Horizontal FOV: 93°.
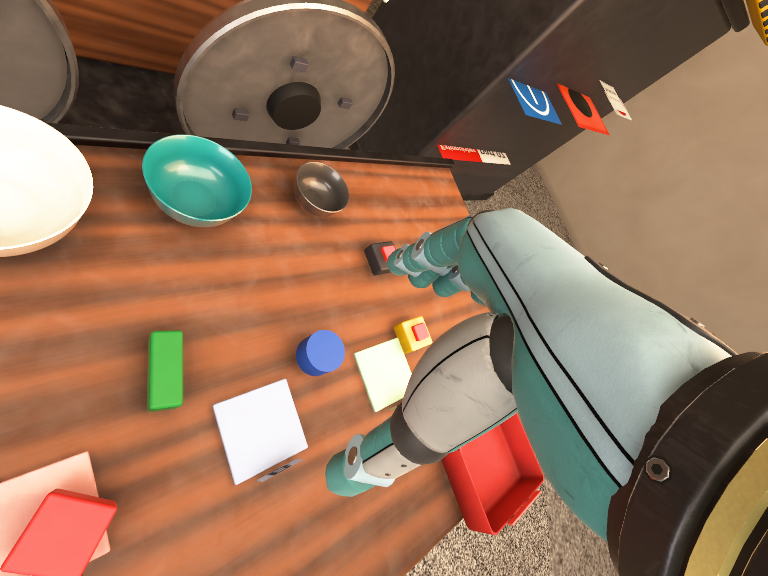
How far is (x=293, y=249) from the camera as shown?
0.55 meters

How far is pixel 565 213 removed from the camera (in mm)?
3220

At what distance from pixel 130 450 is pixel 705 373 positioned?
0.45 meters

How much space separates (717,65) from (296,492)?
3.43 meters

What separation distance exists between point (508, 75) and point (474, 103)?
0.15 meters

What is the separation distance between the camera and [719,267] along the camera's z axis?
2528 mm

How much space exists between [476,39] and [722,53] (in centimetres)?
218.9

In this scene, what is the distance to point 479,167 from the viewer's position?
1.99 metres

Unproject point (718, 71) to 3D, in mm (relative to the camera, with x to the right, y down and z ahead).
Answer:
(2178, -1410, 2366)

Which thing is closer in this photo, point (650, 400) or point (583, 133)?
point (650, 400)

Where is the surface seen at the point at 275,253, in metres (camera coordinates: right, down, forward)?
(-0.157, -0.050, 0.526)

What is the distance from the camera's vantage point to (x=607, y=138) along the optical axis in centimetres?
288.7

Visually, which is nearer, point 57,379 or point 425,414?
point 425,414

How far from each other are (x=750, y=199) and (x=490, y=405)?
3319 mm

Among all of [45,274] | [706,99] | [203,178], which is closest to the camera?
[45,274]

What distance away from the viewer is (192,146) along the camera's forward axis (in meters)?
0.46

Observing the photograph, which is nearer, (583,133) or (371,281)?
(371,281)

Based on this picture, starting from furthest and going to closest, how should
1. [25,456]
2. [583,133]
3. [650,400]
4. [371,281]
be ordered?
[583,133] → [371,281] → [25,456] → [650,400]

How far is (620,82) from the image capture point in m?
1.64

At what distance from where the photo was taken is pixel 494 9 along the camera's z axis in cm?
125.5

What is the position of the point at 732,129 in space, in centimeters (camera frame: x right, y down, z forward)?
(226.8, -103.1, 236.5)

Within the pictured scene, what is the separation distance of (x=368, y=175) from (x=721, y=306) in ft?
10.03

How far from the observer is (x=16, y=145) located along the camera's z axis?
0.37 meters
